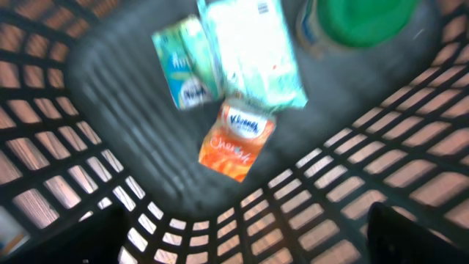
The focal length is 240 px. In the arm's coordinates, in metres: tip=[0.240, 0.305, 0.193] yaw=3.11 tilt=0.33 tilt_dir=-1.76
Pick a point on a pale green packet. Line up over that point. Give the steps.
Pale green packet: at (179, 41)
Spot straight below the gripper: (226, 149)
Error right in the image ≈ -0.044 m
Error up in the image ≈ 0.100 m
Image right, in the arm's axes = (cos(yaw), sin(yaw)) = (cos(3.11), sin(3.11)) = (-1.000, 0.032)
Image up, in the arm's axes = (-sin(yaw), cos(yaw)) = (-0.032, -1.000)
Move = error right · image right + error up · image up = -0.044 · (-1.000, 0.032) + 0.100 · (-0.032, -1.000) = (0.041, -0.101) m
Target = tip + move = (0.240, 0.305) + (0.041, -0.101) = (0.281, 0.204) m
Length of the move = √(0.041² + (-0.101)²) = 0.109 m
Lined up already (within 0.02 m)? 0.109 ≥ 0.02, so no
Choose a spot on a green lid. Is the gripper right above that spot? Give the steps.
Green lid: at (360, 22)
Spot straight below the gripper: (226, 149)
Error right in the image ≈ 0.095 m
Error up in the image ≈ 0.103 m
Image right, in the arm's axes = (cos(yaw), sin(yaw)) = (cos(3.11), sin(3.11)) = (-1.000, 0.032)
Image up, in the arm's axes = (-sin(yaw), cos(yaw)) = (-0.032, -1.000)
Move = error right · image right + error up · image up = 0.095 · (-1.000, 0.032) + 0.103 · (-0.032, -1.000) = (-0.098, -0.100) m
Target = tip + move = (0.240, 0.305) + (-0.098, -0.100) = (0.142, 0.205) m
Length of the move = √((-0.098)² + (-0.100)²) = 0.140 m
Lined up (within 0.02 m)? 0.140 ≥ 0.02, so no
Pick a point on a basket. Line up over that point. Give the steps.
Basket: at (388, 157)
Spot straight below the gripper: (226, 149)
Error right in the image ≈ 0.122 m
Error up in the image ≈ 0.005 m, after correcting for the viewing angle (in raw pixels, the point is below the landing spot)
Image right, in the arm's axes = (cos(yaw), sin(yaw)) = (cos(3.11), sin(3.11)) = (-1.000, 0.032)
Image up, in the arm's axes = (-sin(yaw), cos(yaw)) = (-0.032, -1.000)
Move = error right · image right + error up · image up = 0.122 · (-1.000, 0.032) + 0.005 · (-0.032, -1.000) = (-0.122, -0.001) m
Target = tip + move = (0.240, 0.305) + (-0.122, -0.001) = (0.118, 0.304) m
Length of the move = √((-0.122)² + (-0.001)²) = 0.122 m
Lined up already (within 0.02 m)? 0.122 ≥ 0.02, so no
